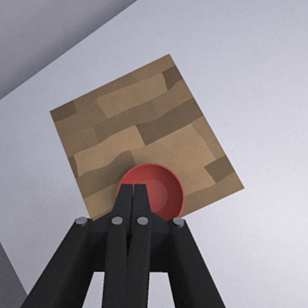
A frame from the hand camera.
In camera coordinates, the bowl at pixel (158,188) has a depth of 37.0 centimeters.
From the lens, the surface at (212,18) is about 43.3 centimeters away.
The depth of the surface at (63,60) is 42.9 centimeters.
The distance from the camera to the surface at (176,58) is 42.0 centimeters.
